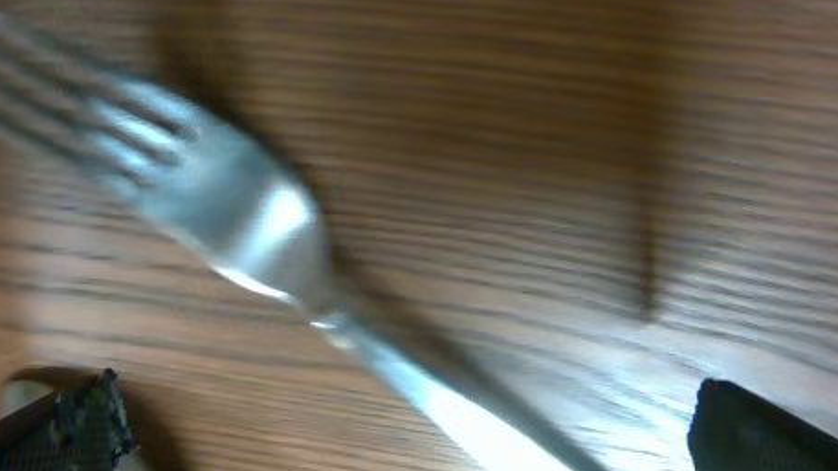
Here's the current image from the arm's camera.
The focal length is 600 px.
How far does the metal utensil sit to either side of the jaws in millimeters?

63 millimetres left

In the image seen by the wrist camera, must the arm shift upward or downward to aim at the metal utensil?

up

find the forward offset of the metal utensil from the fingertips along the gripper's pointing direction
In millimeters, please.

40 millimetres

